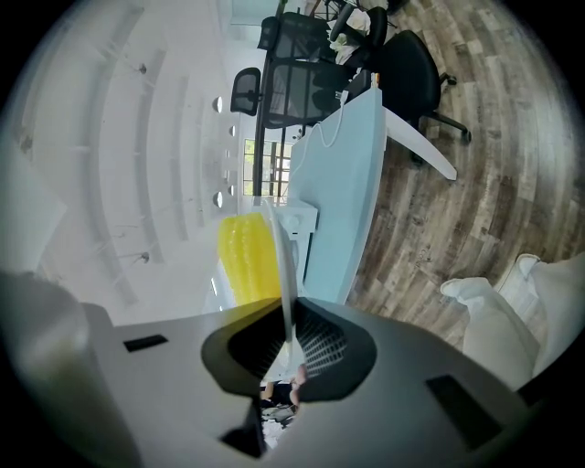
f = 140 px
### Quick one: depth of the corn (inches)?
4.0 in

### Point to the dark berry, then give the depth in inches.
dark berry not found

